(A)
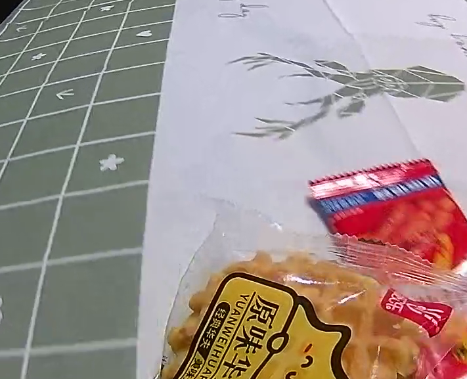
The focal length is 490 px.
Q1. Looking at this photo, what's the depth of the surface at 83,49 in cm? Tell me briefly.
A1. 40.9 centimetres, roughly.

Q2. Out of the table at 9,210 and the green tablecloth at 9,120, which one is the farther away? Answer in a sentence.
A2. The more distant is the green tablecloth.

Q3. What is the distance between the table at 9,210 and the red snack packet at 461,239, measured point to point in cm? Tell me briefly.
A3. approx 22.8 centimetres

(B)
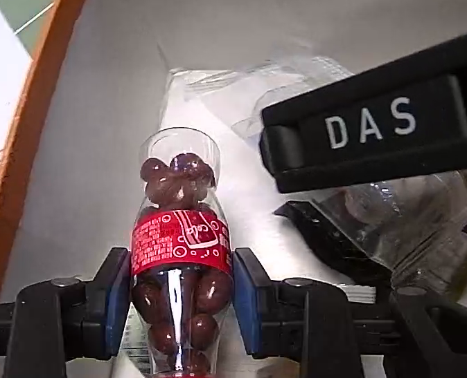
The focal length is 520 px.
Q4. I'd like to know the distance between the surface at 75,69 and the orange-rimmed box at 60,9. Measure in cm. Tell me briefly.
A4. Estimated: 2.2 centimetres.

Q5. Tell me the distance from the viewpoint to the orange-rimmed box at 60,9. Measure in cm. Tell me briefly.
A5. About 15.8 centimetres from the camera.

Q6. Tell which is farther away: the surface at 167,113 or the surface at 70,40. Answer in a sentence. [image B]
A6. The farther one is the surface at 167,113.

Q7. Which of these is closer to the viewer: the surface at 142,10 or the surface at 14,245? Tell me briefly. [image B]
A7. Going with the surface at 14,245.

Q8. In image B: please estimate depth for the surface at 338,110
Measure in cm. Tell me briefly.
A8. Estimated at 9.0 centimetres.

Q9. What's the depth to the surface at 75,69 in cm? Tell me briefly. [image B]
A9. Close to 17.1 centimetres.

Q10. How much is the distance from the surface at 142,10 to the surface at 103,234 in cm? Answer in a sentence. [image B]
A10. They're about 10.0 centimetres apart.

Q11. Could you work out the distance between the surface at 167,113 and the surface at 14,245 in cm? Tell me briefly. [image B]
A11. ~13.6 centimetres

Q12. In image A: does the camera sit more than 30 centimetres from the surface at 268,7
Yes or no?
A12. Yes.

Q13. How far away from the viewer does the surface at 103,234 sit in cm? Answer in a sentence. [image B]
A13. That's 20.6 centimetres.

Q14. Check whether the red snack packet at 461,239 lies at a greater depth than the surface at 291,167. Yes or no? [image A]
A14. No.

